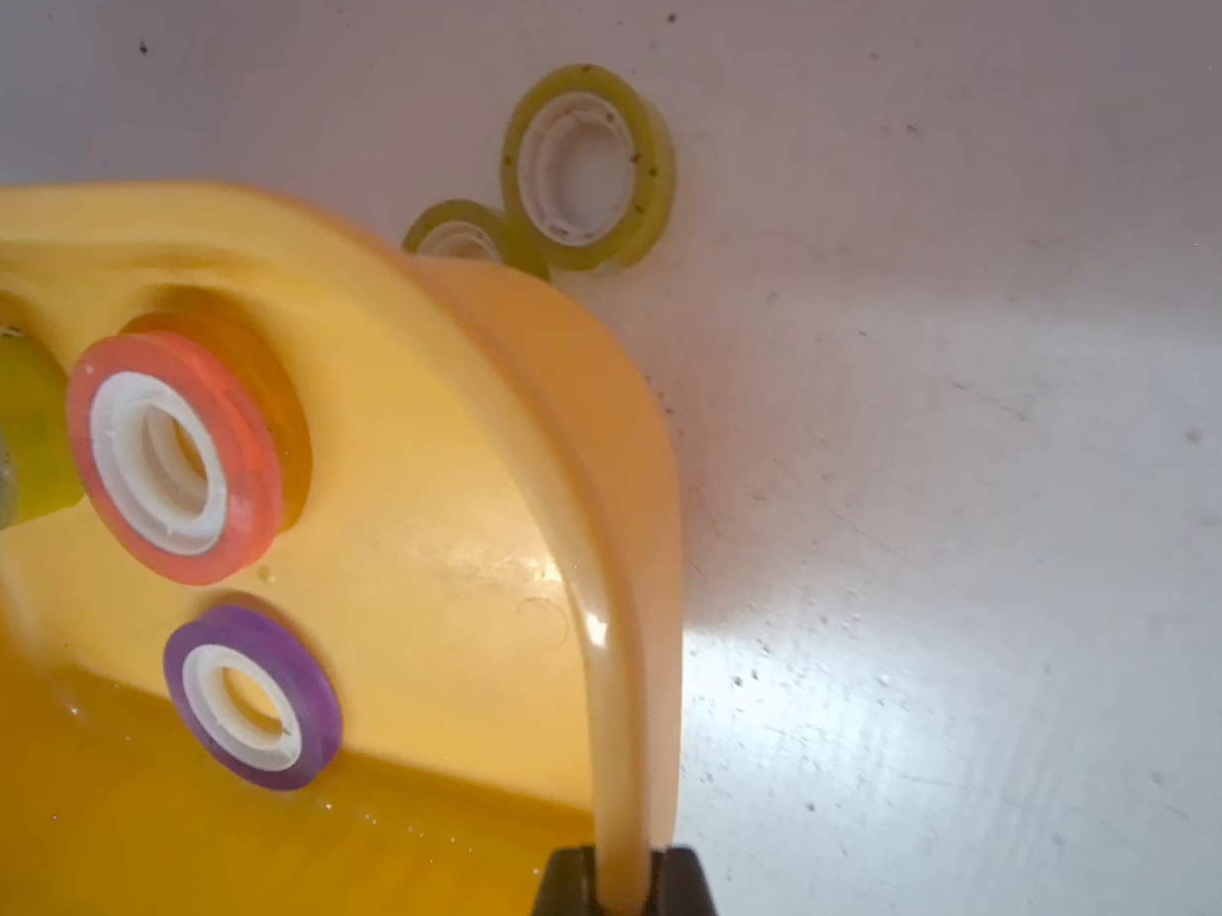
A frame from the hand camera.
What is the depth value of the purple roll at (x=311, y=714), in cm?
That's 18.5 cm.
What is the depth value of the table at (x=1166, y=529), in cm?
That's 16.8 cm.
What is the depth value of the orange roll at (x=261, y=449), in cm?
That's 15.3 cm.
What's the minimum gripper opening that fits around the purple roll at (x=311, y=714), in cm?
It measures about 5.4 cm.
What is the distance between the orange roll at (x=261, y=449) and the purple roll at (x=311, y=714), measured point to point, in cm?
They're about 7.3 cm apart.
